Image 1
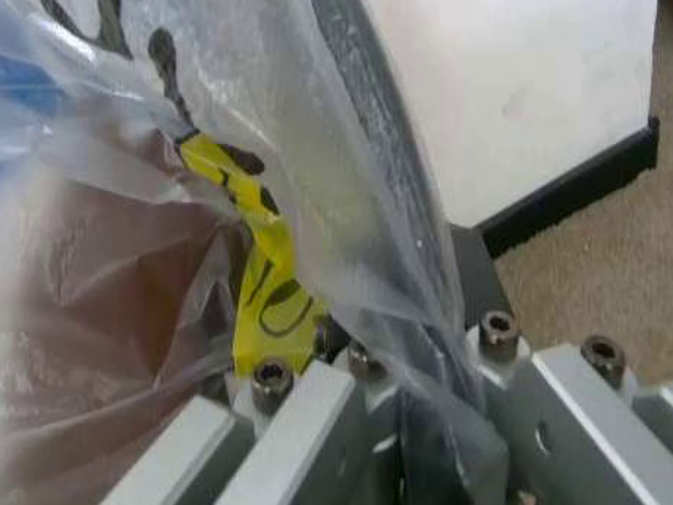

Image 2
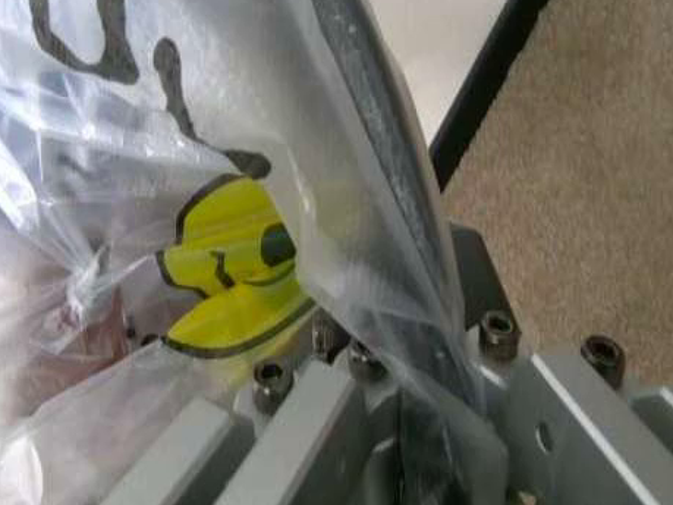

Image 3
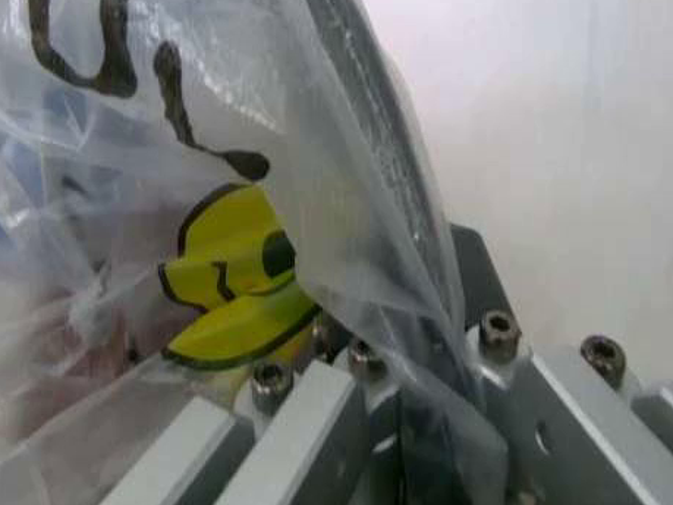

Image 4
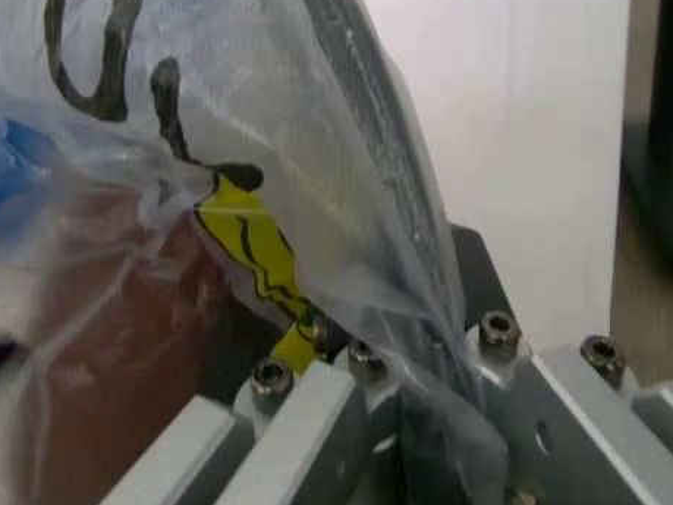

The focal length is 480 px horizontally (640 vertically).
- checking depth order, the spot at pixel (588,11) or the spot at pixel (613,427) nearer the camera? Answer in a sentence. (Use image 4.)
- In the comparison between the spot at pixel (588,11) and the spot at pixel (613,427), the closer to the camera is the spot at pixel (613,427).
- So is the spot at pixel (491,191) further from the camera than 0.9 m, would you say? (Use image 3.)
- no
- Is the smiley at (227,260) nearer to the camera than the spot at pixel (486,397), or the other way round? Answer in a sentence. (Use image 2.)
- Of the two, the spot at pixel (486,397) and the smiley at (227,260), the one nearest the camera is the spot at pixel (486,397).
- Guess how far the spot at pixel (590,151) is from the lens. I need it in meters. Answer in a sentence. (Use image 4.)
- The distance from the camera to the spot at pixel (590,151) is 0.484 m.
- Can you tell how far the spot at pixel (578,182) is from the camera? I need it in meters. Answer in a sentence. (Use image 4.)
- Along the camera's viewing axis, the spot at pixel (578,182) is 0.496 m out.
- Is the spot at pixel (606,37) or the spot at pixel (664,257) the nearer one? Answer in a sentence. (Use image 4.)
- Looking at the spot at pixel (606,37) and the spot at pixel (664,257), the camera sits closer to the spot at pixel (606,37).
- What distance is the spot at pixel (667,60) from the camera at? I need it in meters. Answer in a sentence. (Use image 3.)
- The camera sees the spot at pixel (667,60) at a depth of 0.427 m.
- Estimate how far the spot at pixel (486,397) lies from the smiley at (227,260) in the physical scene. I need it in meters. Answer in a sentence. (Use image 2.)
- The distance from the smiley at (227,260) to the spot at pixel (486,397) is 0.069 m.
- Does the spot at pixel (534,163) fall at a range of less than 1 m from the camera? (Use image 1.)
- yes
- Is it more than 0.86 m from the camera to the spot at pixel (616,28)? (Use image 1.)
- no
